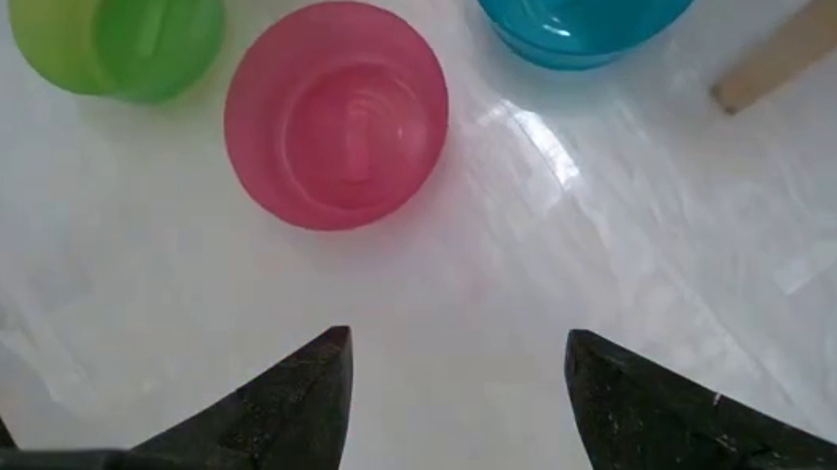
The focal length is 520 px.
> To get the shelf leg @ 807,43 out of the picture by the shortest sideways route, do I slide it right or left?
Right
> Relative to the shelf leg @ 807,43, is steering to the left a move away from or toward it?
Away from
